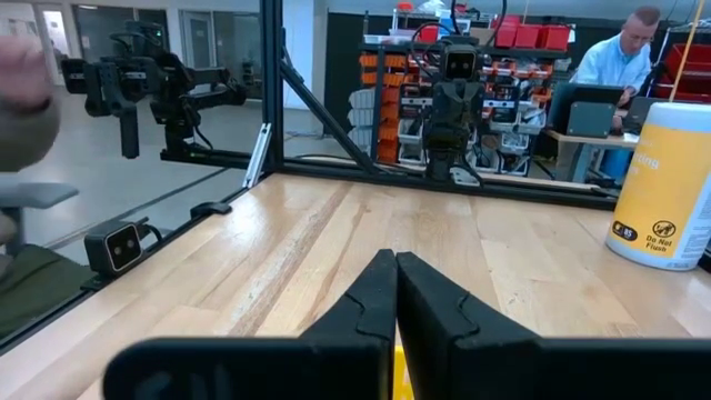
the depth at the spot at pixel (441,223)? I need it in inches. -> 23.2 inches
Is the camera more than 30 inches away from the spot at pixel (501,287)? Answer yes or no. -> no
Of the spot at pixel (591,30) and the spot at pixel (366,95), which lies nearer to the camera? -> the spot at pixel (366,95)
